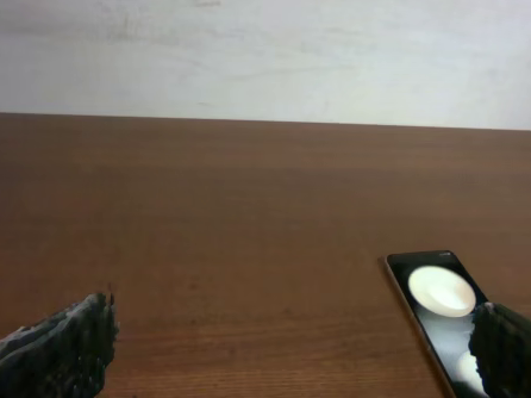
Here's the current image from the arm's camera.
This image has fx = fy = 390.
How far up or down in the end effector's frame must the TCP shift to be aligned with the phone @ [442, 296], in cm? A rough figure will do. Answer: 16 centimeters down.
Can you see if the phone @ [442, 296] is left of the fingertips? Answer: No.
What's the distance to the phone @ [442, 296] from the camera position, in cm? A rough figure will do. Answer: 33 centimeters.
